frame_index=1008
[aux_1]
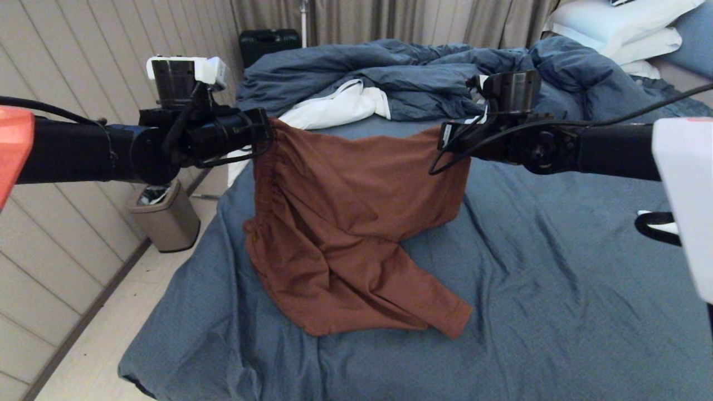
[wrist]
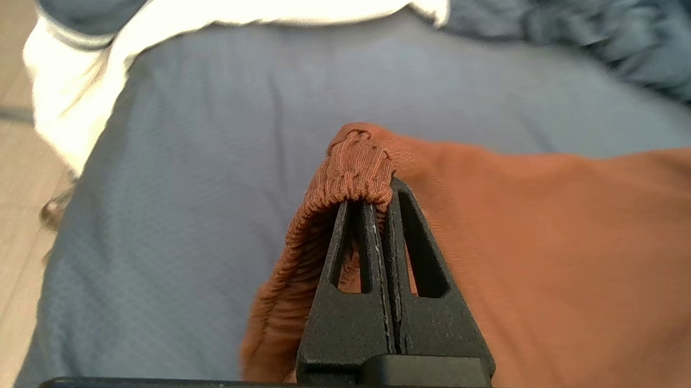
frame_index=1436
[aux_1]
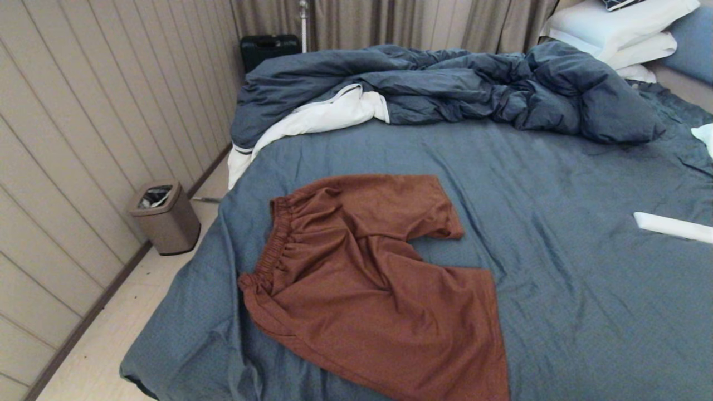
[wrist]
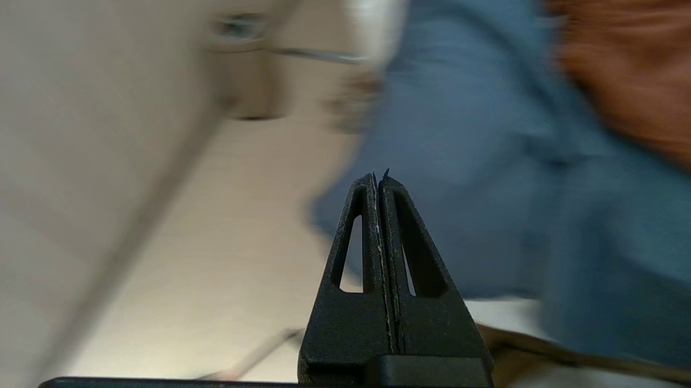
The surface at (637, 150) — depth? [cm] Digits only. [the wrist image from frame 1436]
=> 31.5
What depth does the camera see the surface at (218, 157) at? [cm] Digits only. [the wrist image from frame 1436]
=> 140.8
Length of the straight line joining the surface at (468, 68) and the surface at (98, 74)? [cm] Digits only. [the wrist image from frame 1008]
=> 52.5
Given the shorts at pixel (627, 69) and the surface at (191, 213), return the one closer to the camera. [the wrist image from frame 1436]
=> shorts at pixel (627, 69)
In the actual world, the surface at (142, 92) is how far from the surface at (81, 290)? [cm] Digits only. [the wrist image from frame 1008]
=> 21.3
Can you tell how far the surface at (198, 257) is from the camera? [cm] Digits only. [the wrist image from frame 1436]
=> 116.8
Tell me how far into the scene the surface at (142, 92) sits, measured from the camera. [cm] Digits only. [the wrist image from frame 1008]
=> 37.3
